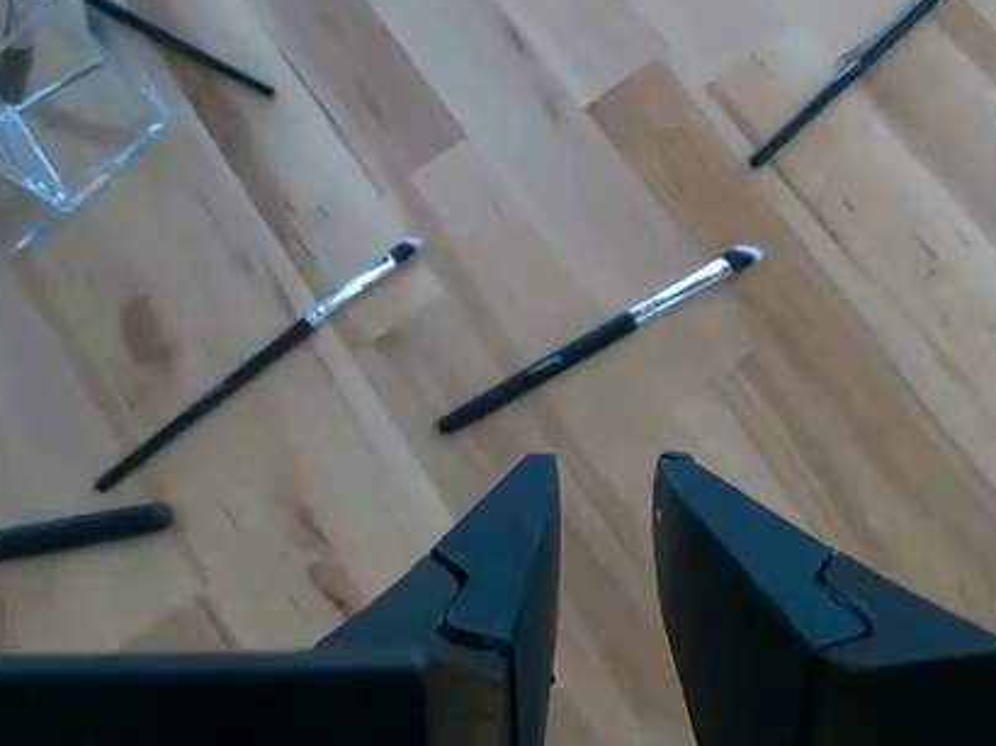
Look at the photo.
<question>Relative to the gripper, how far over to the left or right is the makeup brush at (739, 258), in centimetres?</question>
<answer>right by 6 cm</answer>
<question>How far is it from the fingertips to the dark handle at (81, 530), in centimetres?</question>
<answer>approx. 27 cm</answer>
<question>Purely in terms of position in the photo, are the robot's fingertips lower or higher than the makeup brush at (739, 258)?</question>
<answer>lower</answer>
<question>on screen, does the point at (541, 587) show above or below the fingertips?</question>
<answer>below</answer>
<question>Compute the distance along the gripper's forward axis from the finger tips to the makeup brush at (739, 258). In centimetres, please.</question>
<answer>approx. 20 cm</answer>
